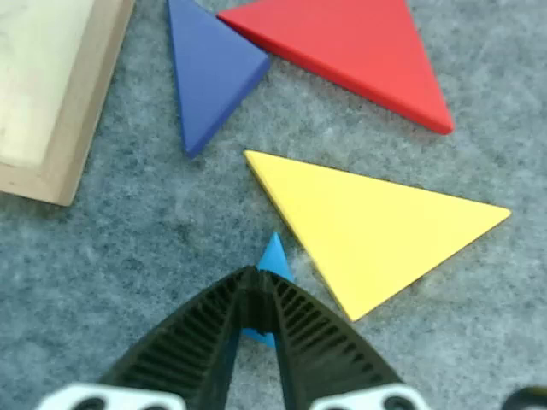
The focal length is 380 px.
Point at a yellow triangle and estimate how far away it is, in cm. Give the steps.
Pixel: (373, 234)
Opposite edges: (347, 313), (378, 179)
Apparent size = sqrt((378 - 347)^2 + (313 - 179)^2) = 138 px
Real size ≈ 4.7 cm
Depth = focal length * real size / apparent size = 380 * 4.7 / 138 = 12.9 cm
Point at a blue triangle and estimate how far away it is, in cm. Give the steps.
Pixel: (219, 66)
Opposite edges: (176, 79), (266, 69)
Apparent size = sqrt((266 - 176)^2 + (79 - 69)^2) = 91 px
Real size ≈ 3.2 cm
Depth = focal length * real size / apparent size = 380 * 3.2 / 91 = 13.4 cm
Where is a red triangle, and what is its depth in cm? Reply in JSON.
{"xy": [361, 44], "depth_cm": 14.1}
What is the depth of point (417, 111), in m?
0.139
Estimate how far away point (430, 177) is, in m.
0.143
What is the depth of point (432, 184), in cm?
14.3
